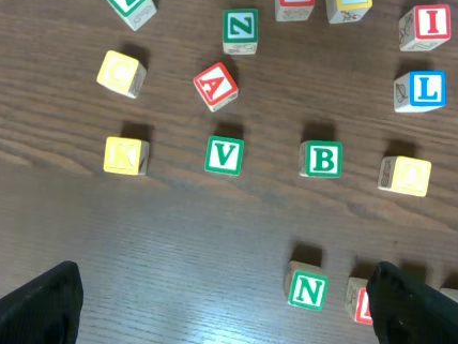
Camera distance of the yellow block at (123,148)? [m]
0.296 m
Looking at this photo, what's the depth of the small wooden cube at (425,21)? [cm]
29.2 cm
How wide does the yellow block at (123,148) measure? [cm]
3.2 cm
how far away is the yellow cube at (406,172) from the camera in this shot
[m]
0.289 m
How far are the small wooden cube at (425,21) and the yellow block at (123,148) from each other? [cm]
27.7 cm
